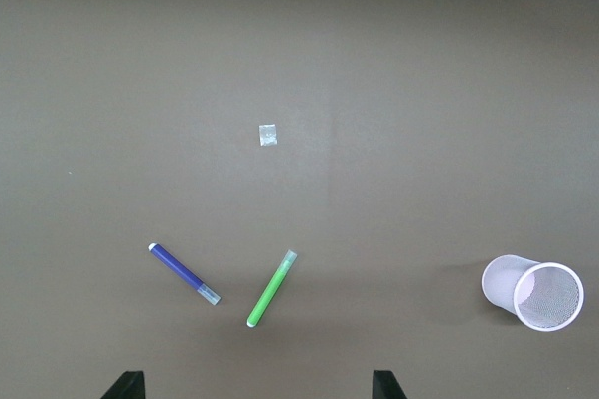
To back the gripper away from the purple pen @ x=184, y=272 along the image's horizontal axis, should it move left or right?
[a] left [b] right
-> [b] right
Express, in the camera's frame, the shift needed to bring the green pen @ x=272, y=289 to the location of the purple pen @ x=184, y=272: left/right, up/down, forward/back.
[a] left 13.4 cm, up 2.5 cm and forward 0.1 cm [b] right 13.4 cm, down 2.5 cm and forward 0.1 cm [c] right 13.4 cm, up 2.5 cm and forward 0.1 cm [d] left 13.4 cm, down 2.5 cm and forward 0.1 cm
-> [a] left 13.4 cm, up 2.5 cm and forward 0.1 cm
